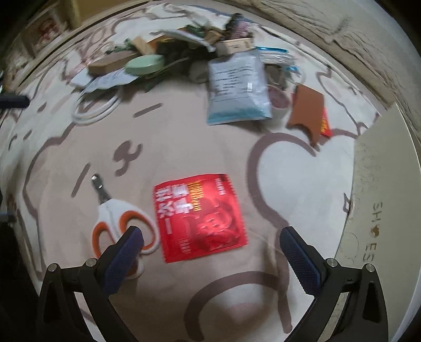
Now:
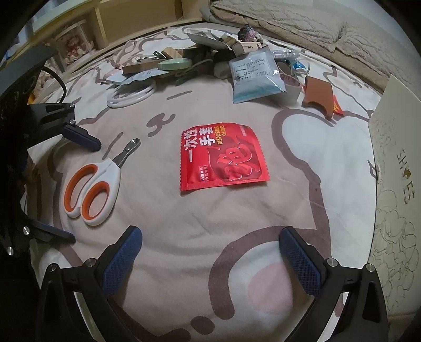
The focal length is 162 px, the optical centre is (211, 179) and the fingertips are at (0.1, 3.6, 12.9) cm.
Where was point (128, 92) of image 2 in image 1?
[93, 100]
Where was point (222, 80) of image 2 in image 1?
[198, 86]
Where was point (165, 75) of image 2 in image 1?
[133, 81]
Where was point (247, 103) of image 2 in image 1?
[223, 126]
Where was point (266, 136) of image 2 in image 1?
[240, 179]
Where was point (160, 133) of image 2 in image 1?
[127, 174]
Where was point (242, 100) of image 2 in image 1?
[218, 122]
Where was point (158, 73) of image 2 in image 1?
[124, 79]
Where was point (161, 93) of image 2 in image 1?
[128, 105]
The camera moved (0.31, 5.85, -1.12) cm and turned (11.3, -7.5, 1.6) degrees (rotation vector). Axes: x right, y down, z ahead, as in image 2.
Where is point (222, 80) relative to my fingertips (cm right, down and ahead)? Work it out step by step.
Same point in image 1: (198, 86)
Lens distortion: too large to triangulate
Estimated depth: about 20.2 cm
Right of the camera: about 1.5 cm
Down from the camera: about -14.3 cm
From the fingertips = (right, down, depth) - fingertips = (1.5, -14.3, 20.2) - (0.1, 3.6, 12.9) = (1.4, -17.9, 7.3) cm
Is that point where the fingertips would close? no
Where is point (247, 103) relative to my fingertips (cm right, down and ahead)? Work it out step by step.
Same point in image 1: (223, 126)
Lens distortion: too large to triangulate
Estimated depth: about 17.8 cm
Right of the camera: about 4.3 cm
Down from the camera: about -9.3 cm
From the fingertips = (right, down, depth) - fingertips = (4.3, -9.3, 17.8) - (0.1, 3.6, 12.9) = (4.2, -12.9, 4.9) cm
Is that point where the fingertips would close? no
